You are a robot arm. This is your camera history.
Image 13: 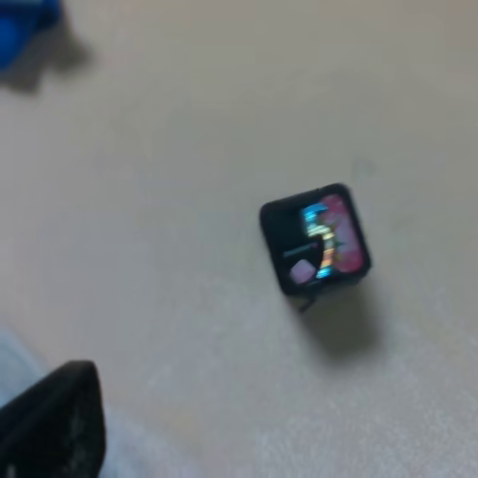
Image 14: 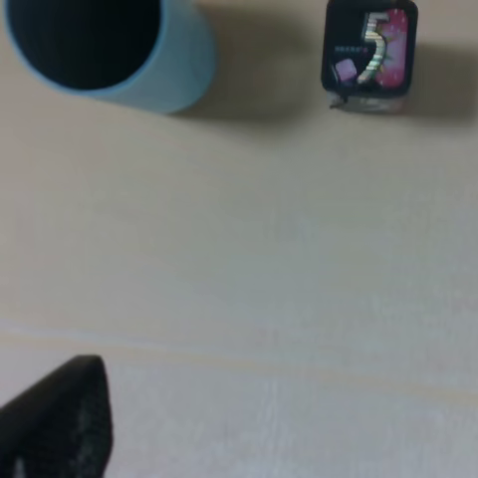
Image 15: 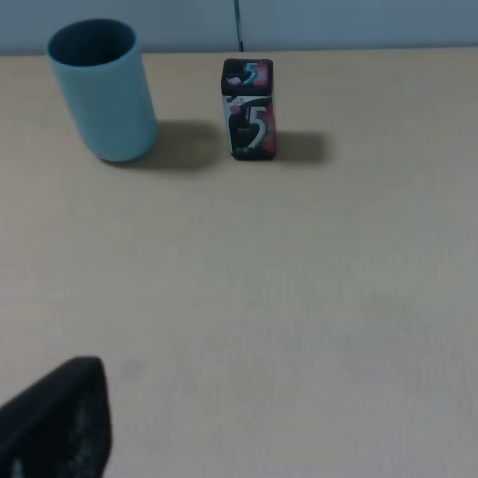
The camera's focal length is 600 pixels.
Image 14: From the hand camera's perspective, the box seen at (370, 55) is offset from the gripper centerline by 2 inches up.
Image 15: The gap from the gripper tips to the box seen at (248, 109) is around 16 inches.
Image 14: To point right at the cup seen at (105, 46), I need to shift 5 inches to the left and 2 inches up.
